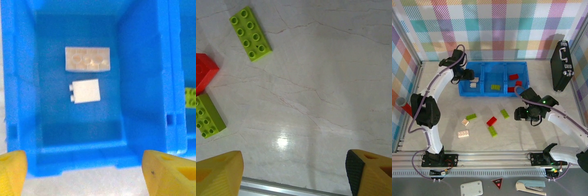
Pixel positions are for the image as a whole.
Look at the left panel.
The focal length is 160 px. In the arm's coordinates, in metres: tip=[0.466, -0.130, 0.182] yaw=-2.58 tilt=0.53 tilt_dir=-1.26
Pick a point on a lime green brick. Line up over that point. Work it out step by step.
Lime green brick: pixel (195, 98)
Where the gripper would land: (69, 127)
Gap right in the image ≈ 0.197 m
Gap up in the image ≈ 0.045 m
Image right, in the arm's axes = (cos(yaw), sin(yaw)) = (cos(-2.58), sin(-2.58)) = (-0.846, -0.533)
Image up, in the arm's axes = (-sin(yaw), cos(yaw)) = (0.533, -0.846)
Move = gap right * image right + gap up * image up = 0.197 * (-0.846, -0.533) + 0.045 * (0.533, -0.846) = (-0.143, -0.143) m
New position = tip + move = (0.466, -0.130) + (-0.143, -0.143) = (0.323, -0.273) m
Distance to move = sqrt((-0.143)^2 + (-0.143)^2) = 0.202 m
Lined up to begin with (within 0.02 m)? 0.202 >= 0.02, so no
